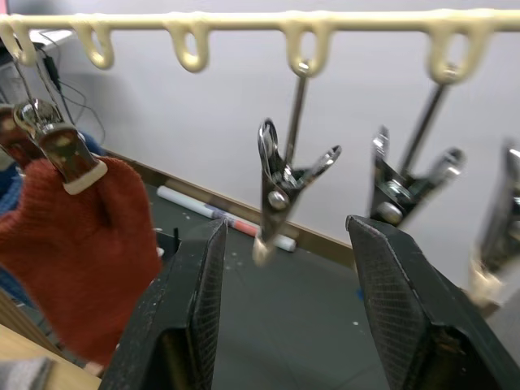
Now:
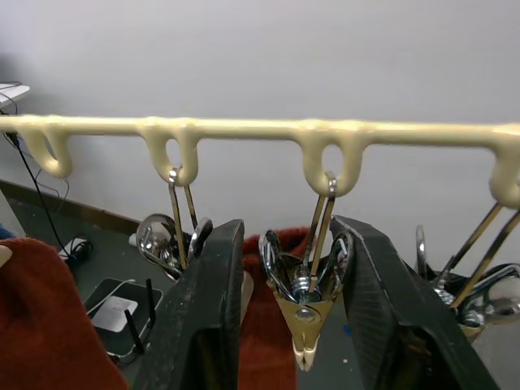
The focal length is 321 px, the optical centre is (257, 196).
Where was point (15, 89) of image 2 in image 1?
[57, 33]
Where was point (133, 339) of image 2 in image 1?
hidden
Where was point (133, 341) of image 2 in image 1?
hidden
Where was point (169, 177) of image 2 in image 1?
moved
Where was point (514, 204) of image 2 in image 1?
on the gripper
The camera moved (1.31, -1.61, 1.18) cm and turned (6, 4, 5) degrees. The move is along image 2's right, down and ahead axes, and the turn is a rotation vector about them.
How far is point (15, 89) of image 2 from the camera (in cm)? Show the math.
Same point in image 1: (57, 33)
Lens distortion: small
With the camera's turn undone = (57, 33) rotated by (-6, -4, -5) degrees = (22, 85)
Parallax in x = 22 - 15 = 7 px, too small to triangulate
Estimated depth: about 86.9 cm
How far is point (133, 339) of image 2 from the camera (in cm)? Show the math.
Same point in image 1: hidden, so can't triangulate
Estimated depth: about 87.8 cm
